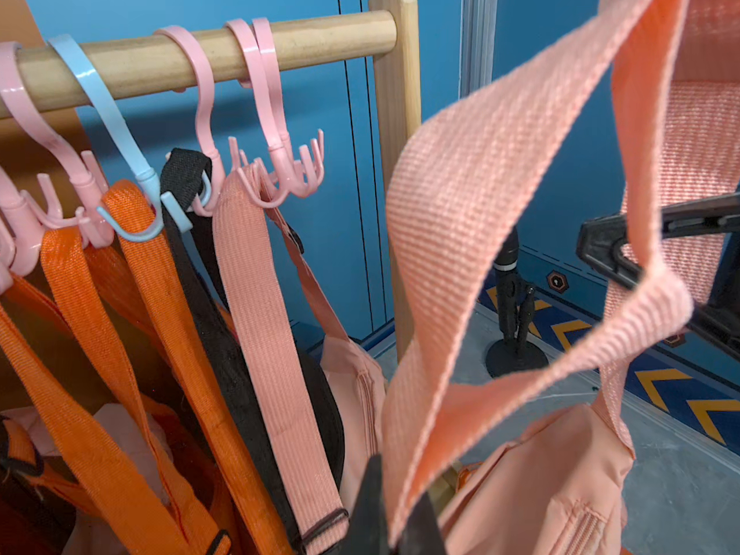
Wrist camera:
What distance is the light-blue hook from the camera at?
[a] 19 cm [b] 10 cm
a
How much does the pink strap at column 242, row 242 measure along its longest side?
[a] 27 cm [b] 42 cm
a
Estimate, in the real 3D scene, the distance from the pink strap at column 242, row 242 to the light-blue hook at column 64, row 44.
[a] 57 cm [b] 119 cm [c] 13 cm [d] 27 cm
c
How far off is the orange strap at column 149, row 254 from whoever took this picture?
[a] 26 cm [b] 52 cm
a
